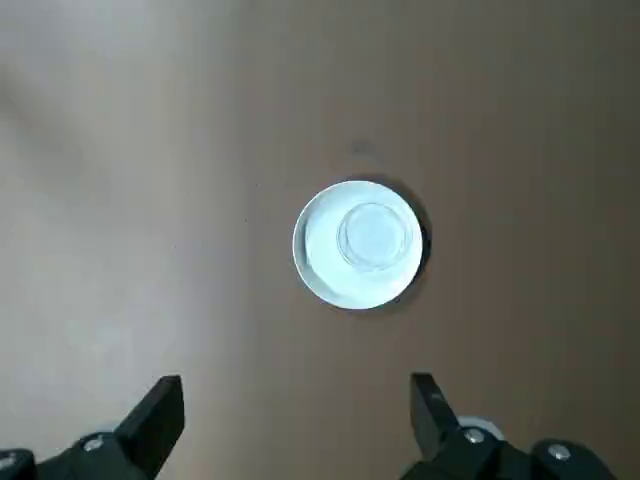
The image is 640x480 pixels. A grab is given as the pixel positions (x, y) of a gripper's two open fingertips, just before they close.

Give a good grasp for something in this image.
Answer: [[400, 229], [424, 220]]

